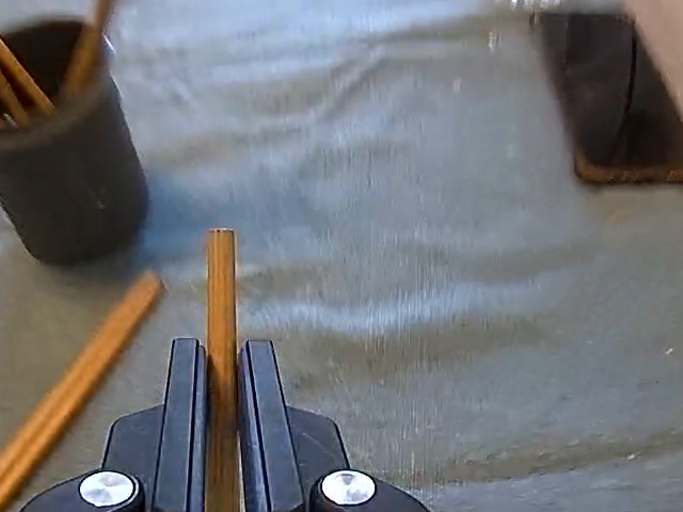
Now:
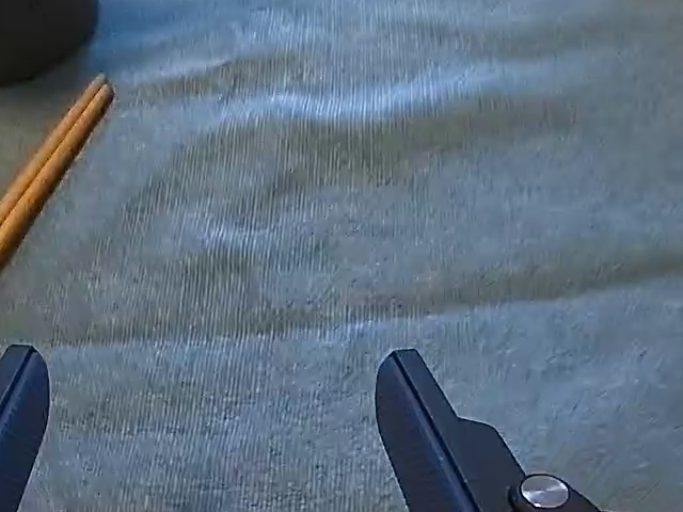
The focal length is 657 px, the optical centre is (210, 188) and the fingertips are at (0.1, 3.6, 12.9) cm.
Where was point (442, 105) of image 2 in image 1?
[433, 322]
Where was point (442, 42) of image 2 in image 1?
[437, 265]
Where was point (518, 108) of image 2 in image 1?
[494, 325]
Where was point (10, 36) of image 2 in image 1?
[75, 230]
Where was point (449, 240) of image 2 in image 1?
[430, 433]
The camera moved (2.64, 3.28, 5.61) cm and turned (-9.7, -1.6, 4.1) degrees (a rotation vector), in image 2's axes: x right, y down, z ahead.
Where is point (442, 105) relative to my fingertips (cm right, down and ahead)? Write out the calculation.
Match in image 1: (433, 322)
Lens distortion: too large to triangulate
Estimated depth ~ 21.5 cm
Right of the camera ~ 8.0 cm
Down from the camera ~ -2.9 cm
Offset = (right, down, depth) - fingertips = (8.0, -2.9, 21.5) - (0.1, 3.6, 12.9) = (7.9, -6.5, 8.6) cm
Between the fingers? no
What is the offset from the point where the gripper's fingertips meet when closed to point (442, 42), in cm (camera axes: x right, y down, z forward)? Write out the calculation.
Match in image 1: (437, 265)
Lens distortion: too large to triangulate
Estimated depth ~ 23.1 cm
Right of the camera ~ 8.7 cm
Down from the camera ~ -5.5 cm
Offset = (right, down, depth) - fingertips = (8.7, -5.5, 23.1) - (0.1, 3.6, 12.9) = (8.6, -9.1, 10.2) cm
Between the fingers? no
